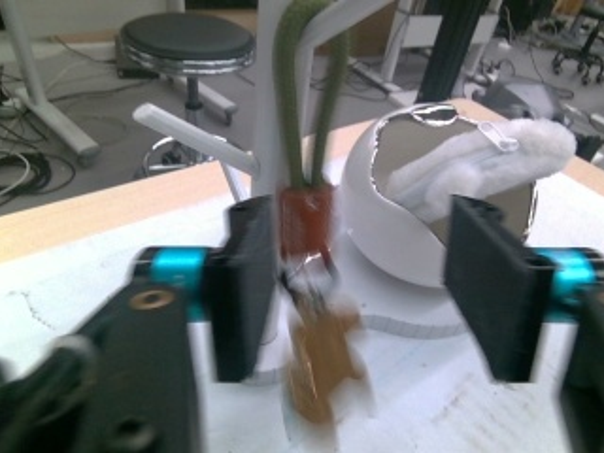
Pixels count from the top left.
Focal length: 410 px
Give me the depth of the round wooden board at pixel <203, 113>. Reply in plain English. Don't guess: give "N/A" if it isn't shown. N/A
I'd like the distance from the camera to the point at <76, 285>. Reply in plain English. I'd say 28.0cm.
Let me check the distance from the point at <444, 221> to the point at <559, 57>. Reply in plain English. That's roughly 388.9cm.
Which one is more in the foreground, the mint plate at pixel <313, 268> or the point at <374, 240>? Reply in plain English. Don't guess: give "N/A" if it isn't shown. N/A
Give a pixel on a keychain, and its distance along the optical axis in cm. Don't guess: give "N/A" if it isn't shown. <306, 234>, 14.5cm
